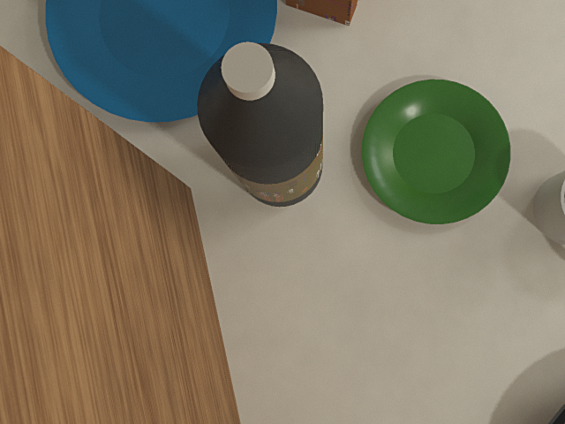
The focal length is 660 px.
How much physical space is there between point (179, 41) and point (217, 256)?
23.3 centimetres

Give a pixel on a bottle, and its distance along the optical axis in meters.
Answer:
(265, 121), 0.417 meters

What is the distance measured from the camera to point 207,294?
2.103 ft

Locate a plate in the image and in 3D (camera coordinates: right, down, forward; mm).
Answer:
[436,151], at (158, -62, 677)

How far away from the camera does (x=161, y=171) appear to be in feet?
1.844

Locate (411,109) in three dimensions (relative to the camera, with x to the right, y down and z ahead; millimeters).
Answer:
(133, -105, 679)

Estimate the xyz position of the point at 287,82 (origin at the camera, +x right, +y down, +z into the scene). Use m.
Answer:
(0.003, -0.081, 0.415)

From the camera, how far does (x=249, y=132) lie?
0.424 meters

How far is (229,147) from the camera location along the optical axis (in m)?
0.444

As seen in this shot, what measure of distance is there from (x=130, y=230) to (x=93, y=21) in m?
0.380

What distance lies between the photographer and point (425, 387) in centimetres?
65.6

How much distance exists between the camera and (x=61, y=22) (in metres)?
0.703

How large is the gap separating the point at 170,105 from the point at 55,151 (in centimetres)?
37.8

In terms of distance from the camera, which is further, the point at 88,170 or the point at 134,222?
the point at 134,222

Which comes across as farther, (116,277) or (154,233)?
(154,233)

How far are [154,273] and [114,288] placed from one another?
97 millimetres

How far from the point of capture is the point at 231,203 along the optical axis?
68.8 centimetres

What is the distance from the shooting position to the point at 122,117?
2.242 feet
